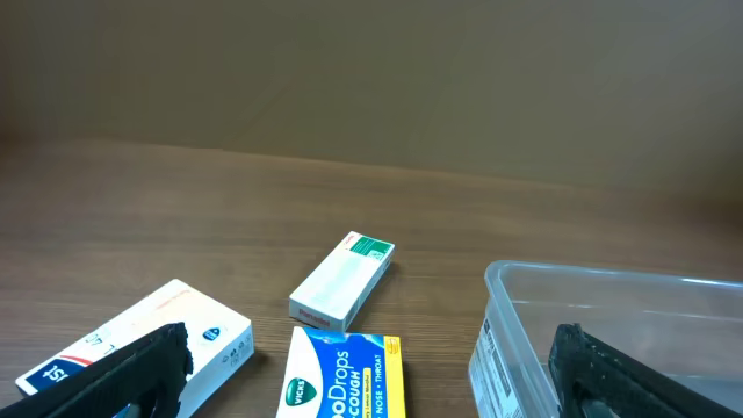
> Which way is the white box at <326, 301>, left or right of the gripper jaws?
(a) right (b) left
b
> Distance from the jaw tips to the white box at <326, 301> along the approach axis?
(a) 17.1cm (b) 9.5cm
a
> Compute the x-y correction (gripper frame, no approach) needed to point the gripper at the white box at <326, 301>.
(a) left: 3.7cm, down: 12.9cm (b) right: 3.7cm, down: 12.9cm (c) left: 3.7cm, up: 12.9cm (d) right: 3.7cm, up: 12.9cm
a
